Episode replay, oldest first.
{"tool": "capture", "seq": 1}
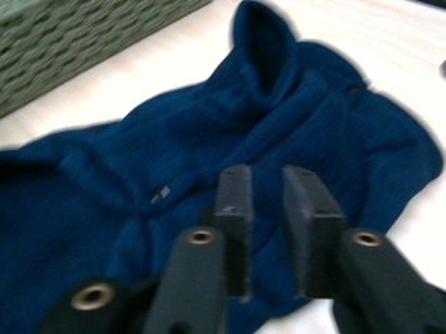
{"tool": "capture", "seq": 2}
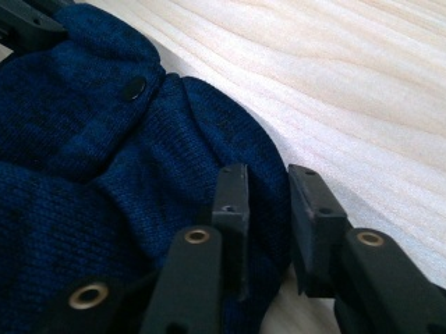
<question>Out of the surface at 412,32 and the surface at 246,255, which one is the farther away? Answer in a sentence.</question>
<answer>The surface at 412,32 is further.</answer>
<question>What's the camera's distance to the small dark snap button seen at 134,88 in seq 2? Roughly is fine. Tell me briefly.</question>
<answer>About 113 millimeters from the camera.</answer>
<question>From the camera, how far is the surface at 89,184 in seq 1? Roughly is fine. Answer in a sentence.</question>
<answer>It's roughly 219 millimeters from the lens.</answer>
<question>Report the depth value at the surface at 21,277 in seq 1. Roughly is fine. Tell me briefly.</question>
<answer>About 195 millimeters from the camera.</answer>
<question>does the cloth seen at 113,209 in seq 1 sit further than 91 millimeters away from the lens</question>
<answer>Yes</answer>
